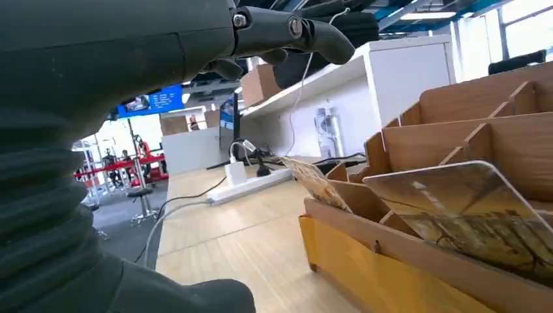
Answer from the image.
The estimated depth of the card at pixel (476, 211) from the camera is 88 mm.
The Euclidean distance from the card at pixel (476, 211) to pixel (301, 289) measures 172 mm.
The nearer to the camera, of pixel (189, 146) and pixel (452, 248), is pixel (452, 248).
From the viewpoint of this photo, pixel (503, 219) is 83 mm away.
